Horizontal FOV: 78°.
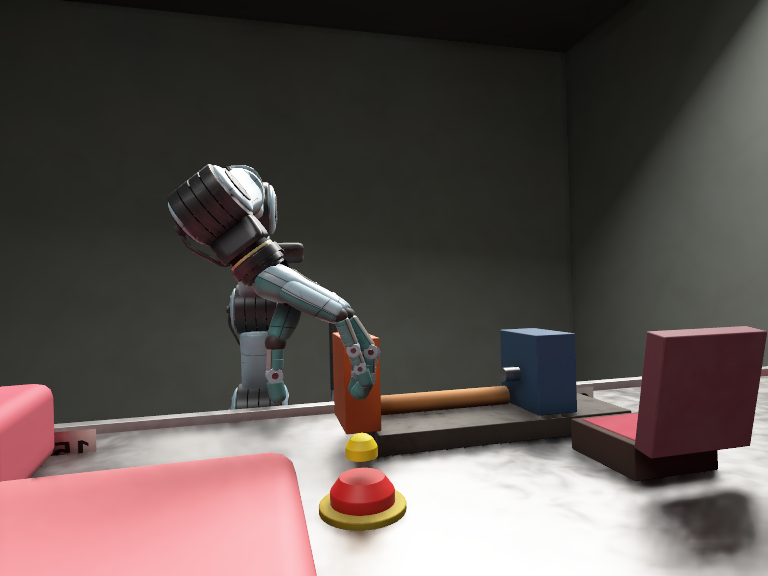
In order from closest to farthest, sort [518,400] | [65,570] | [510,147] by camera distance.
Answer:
1. [65,570]
2. [518,400]
3. [510,147]

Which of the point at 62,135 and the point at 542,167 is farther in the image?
the point at 542,167

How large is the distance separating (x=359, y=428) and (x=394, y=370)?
415.2 cm

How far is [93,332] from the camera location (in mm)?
4238

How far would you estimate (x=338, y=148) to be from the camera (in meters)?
4.77

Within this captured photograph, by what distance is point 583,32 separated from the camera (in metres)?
4.97

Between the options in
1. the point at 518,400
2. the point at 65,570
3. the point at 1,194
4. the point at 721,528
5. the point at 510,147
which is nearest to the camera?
the point at 65,570

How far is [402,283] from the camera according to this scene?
491.4 centimetres

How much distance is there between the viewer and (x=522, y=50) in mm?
5268

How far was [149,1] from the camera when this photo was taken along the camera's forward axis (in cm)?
425.6

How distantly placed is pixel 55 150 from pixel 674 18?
17.694 ft

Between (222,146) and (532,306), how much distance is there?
360.1 cm

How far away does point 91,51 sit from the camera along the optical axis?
13.971 feet

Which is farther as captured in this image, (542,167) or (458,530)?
(542,167)

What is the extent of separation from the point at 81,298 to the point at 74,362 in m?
0.57

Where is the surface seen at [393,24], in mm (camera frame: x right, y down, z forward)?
(94, -2612, 4728)

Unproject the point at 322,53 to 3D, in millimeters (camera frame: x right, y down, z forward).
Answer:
(-612, -2333, 4746)

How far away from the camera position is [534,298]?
207.45 inches

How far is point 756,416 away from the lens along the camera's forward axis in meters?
0.94

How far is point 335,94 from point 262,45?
817 mm

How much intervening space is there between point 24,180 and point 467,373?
177.19 inches

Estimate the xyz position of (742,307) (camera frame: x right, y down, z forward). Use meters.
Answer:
(2.591, 0.141, 3.448)
